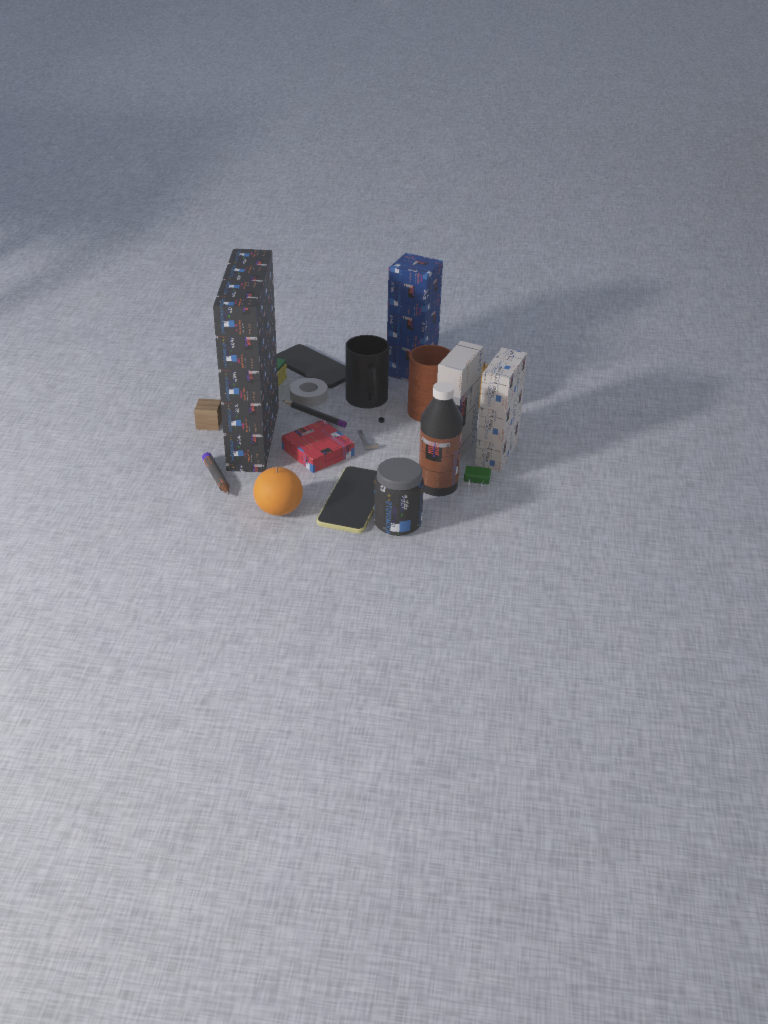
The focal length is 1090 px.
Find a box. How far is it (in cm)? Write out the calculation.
Position in the image: (317, 445)
Edges: (292, 456), (343, 435)
Size in pixels = √((343 − 292)² + (456 − 435)²) = 55 px
True size ≈ 8.7 cm
Distance from the camera = focal length × true size ÷ size in pixels = 1090 × 8.7 ÷ 55 = 172.4 cm
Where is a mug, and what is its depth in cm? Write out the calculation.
Position in the image: (366, 371)
Edges: (367, 335), (367, 407)
Size in pixels = 407 − 335 = 72 px
True size ≈ 12.2 cm
Distance from the camera = focal length × true size ÷ size in pixels = 1090 × 12.2 ÷ 72 = 184.7 cm
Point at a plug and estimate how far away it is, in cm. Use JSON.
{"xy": [477, 475], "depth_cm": 166.4}
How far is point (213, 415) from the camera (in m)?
1.757
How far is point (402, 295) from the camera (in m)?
1.822
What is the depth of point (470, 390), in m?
1.665
